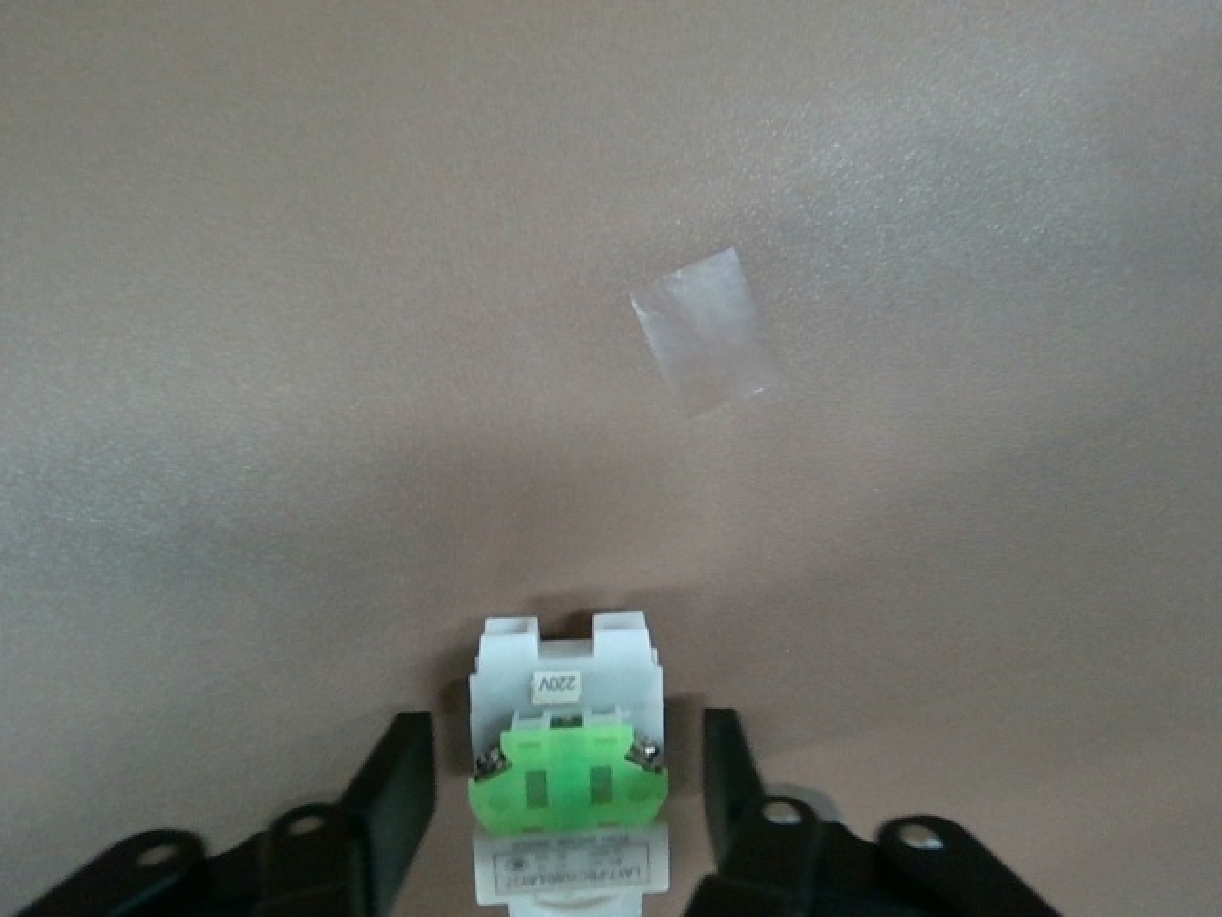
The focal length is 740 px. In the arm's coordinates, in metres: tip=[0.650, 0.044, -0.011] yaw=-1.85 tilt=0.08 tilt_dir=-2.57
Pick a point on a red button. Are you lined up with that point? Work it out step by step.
Red button: at (568, 774)
Spot straight below the gripper: (570, 746)
Error right in the image ≈ -0.001 m
Error up in the image ≈ 0.009 m (measured parallel to the ground, though from here the point appears below the landing spot)
Image right, in the arm's axes = (cos(yaw), sin(yaw)) = (cos(-1.85), sin(-1.85)) = (-0.276, -0.961)
Image up, in the arm's axes = (-sin(yaw), cos(yaw)) = (0.961, -0.276)
Move = error right × image right + error up × image up = -0.001 × (-0.276, -0.961) + 0.009 × (0.961, -0.276) = (0.009, -0.002) m
New position = tip + move = (0.650, 0.044) + (0.009, -0.002) = (0.659, 0.042) m
Length of the move = √(0.009² + (-0.002)²) = 0.009 m
Lined up (within 0.02 m)? 0.009 < 0.02, so yes
